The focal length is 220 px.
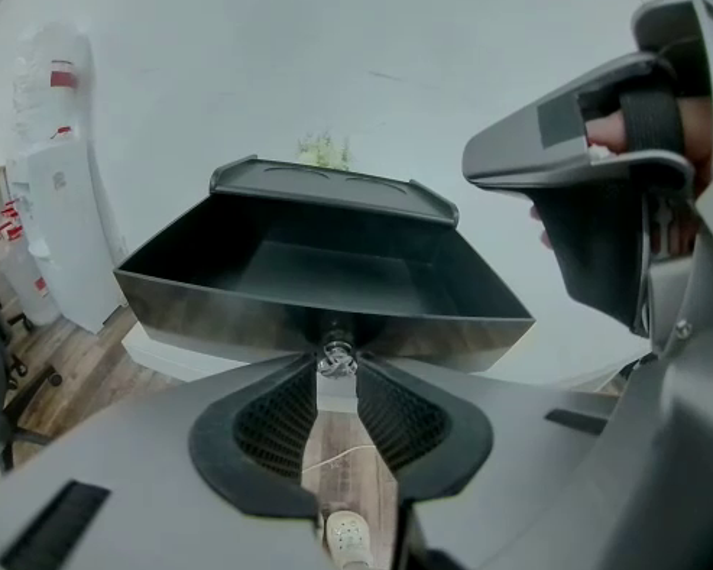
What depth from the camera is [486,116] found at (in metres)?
0.461

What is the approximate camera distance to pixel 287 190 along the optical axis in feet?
0.581

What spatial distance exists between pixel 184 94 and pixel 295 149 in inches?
15.73

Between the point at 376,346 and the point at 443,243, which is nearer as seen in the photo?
the point at 376,346

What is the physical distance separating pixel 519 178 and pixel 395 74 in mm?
586

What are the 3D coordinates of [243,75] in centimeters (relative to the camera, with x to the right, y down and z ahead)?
(-29.5, -54.7, 37.2)

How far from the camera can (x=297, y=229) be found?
0.199 meters

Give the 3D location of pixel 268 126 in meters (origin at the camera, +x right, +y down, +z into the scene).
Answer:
(-0.237, -0.426, 0.466)

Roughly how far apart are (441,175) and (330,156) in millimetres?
355

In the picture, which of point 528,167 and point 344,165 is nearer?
point 528,167

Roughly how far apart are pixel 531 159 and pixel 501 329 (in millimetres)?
108

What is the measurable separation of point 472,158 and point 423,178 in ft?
1.810

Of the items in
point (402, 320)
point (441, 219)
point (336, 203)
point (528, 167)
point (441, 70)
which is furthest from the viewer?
point (441, 70)

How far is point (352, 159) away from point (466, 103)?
0.365 metres

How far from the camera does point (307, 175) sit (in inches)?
8.93

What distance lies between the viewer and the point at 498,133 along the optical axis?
7.5 centimetres

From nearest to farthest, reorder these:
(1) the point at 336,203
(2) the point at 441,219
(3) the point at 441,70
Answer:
(1) the point at 336,203, (2) the point at 441,219, (3) the point at 441,70

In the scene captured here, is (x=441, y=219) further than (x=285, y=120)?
No

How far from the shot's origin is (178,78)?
0.338 metres

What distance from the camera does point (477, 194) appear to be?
602mm

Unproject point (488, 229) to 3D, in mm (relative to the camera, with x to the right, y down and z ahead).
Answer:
(453, -178, 674)

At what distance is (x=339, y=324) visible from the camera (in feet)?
0.385

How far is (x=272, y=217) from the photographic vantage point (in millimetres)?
190
